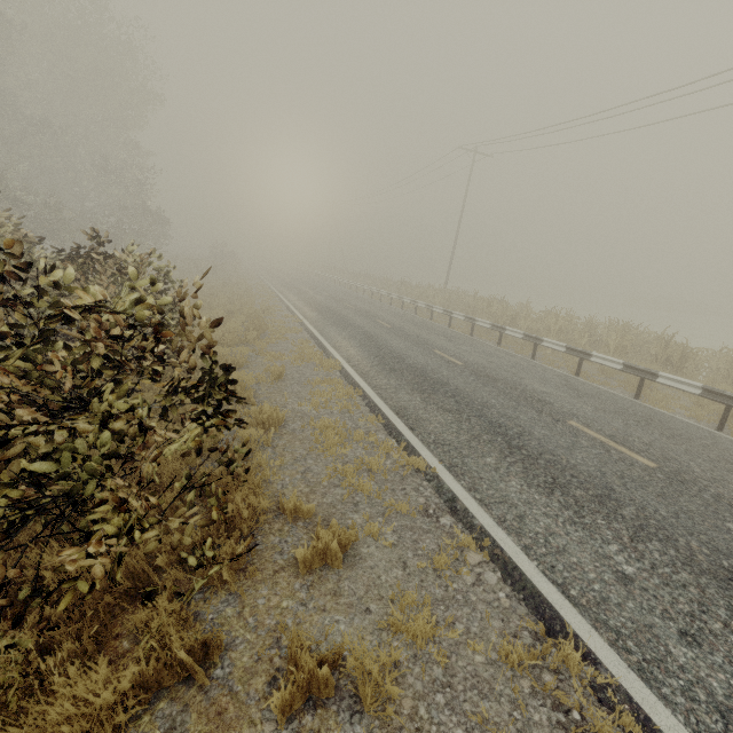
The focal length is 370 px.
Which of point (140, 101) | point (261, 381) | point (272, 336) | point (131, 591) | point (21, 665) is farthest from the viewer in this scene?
point (140, 101)

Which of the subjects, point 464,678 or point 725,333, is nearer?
point 464,678

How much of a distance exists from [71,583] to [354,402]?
230 inches

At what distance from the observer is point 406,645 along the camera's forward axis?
3162mm

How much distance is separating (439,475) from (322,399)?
3.60 meters

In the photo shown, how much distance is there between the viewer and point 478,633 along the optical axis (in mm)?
3320

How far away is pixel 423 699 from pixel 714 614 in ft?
9.71

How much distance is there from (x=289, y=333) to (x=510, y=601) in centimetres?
1241

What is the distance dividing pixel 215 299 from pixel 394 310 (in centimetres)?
1027

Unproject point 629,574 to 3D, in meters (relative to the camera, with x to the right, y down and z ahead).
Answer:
(2.78, 2.20, 3.88)

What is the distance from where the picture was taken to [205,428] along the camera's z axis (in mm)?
3664

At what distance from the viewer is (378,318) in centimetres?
1858

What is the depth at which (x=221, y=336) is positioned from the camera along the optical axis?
12102 millimetres

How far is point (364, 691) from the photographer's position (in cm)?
266

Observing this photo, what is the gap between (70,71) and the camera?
24.8 m

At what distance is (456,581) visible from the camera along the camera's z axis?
3855 millimetres

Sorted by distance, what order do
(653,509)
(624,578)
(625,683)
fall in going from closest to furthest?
(625,683)
(624,578)
(653,509)

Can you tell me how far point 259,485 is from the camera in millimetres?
4812

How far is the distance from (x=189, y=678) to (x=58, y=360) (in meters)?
2.60

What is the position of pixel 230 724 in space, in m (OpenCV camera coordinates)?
(-0.94, 2.47, 2.53)

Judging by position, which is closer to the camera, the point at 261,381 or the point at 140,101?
the point at 261,381

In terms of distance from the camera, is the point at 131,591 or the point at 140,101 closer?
the point at 131,591
